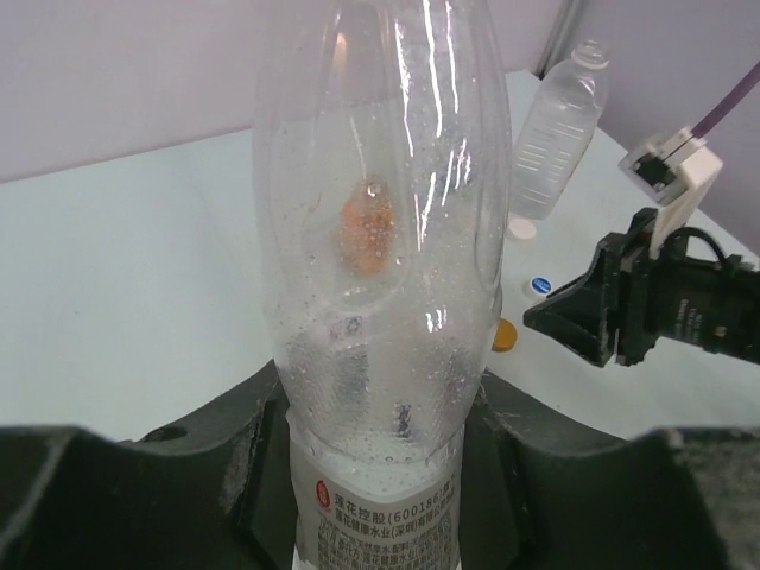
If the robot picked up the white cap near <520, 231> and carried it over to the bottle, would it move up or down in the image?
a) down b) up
b
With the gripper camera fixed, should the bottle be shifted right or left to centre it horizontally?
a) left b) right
a
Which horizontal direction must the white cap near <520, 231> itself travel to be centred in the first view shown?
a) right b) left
b
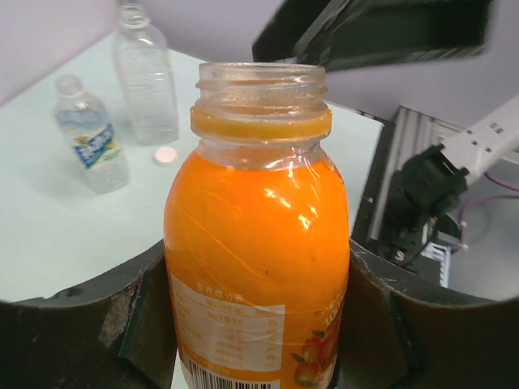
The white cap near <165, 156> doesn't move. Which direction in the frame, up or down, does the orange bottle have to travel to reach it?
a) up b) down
a
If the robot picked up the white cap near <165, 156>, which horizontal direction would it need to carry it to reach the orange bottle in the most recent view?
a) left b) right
b
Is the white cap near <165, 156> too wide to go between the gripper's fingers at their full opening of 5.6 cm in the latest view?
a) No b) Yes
a
